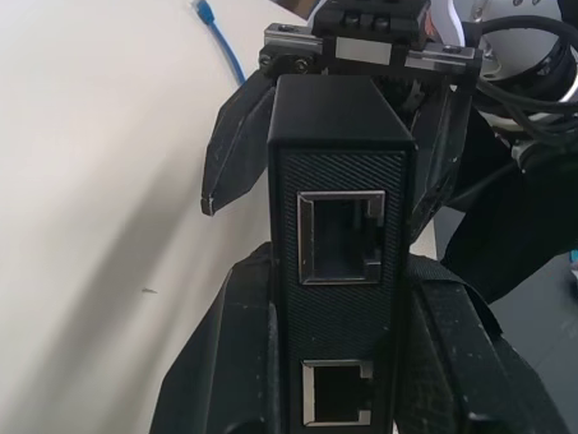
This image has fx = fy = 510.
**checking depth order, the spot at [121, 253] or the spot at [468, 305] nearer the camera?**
the spot at [468, 305]

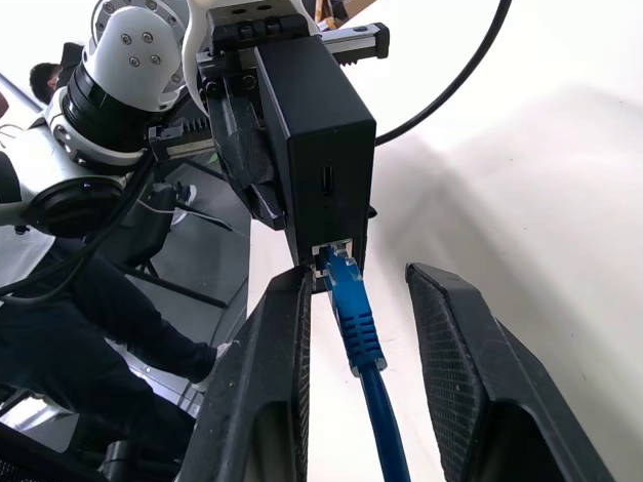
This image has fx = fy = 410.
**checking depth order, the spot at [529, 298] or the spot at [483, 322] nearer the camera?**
the spot at [483, 322]

